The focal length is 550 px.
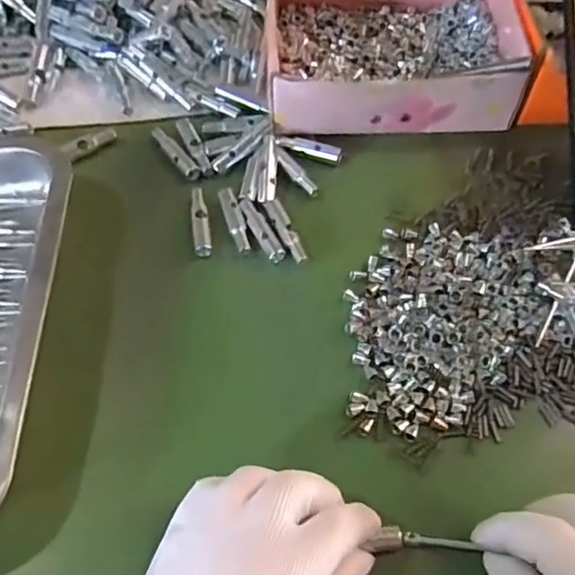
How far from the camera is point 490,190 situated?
38.0cm

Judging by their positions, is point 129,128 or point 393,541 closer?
point 393,541

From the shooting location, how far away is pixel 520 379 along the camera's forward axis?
0.312 meters

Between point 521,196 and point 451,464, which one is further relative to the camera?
point 521,196

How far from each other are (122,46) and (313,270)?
252mm

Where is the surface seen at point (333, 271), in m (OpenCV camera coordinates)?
(0.030, -0.010, 0.359)

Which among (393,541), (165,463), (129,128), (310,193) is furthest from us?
(129,128)

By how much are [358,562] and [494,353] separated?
0.142m

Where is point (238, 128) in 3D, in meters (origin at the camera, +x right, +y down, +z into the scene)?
(-0.035, -0.115, 0.409)

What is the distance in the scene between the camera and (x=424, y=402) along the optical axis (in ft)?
1.016

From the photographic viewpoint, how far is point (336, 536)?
0.240 m

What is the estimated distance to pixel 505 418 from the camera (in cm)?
30.4

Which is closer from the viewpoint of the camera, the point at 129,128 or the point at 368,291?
the point at 368,291

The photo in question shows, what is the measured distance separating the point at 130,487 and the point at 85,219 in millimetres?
192

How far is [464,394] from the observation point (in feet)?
1.018

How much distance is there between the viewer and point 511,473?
293mm

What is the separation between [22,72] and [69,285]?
20.0cm

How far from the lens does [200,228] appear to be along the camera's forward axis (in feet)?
1.230

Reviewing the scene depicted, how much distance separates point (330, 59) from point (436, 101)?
9.4cm

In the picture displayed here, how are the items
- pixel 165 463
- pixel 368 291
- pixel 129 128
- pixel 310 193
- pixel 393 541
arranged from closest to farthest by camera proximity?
pixel 393 541
pixel 165 463
pixel 368 291
pixel 310 193
pixel 129 128

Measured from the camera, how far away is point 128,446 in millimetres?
317

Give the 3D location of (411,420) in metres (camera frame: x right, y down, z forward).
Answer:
(0.070, 0.075, 0.306)

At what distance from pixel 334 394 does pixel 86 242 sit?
20.3cm
